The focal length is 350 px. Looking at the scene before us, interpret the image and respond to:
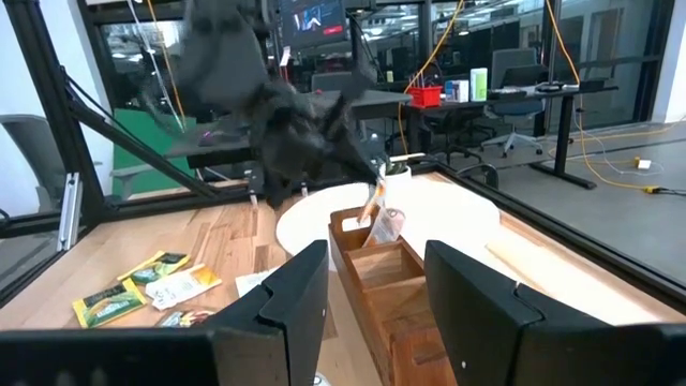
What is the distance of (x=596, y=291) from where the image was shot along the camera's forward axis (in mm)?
365

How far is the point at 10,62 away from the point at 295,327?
3096 millimetres

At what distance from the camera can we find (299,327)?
6.7cm

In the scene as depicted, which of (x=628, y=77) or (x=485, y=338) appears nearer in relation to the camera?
(x=485, y=338)

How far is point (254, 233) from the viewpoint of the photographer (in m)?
0.584

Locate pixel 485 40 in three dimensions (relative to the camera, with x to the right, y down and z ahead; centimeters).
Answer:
(140.6, -159.7, 357.4)

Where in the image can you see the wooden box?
(377,281)

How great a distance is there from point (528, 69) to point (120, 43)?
11.840 feet

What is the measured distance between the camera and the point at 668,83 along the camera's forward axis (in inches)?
165.15

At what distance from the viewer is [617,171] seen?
3009 millimetres

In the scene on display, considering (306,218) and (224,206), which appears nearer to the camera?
(306,218)

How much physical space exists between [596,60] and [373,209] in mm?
5092

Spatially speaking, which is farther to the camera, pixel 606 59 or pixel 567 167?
pixel 606 59

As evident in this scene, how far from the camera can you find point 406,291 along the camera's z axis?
1.134 ft

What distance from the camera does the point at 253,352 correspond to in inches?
1.72

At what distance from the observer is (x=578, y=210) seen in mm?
2354

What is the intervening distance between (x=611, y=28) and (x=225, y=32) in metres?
5.403

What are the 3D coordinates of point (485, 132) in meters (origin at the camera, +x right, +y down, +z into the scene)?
(1.457, -0.664, 3.716)
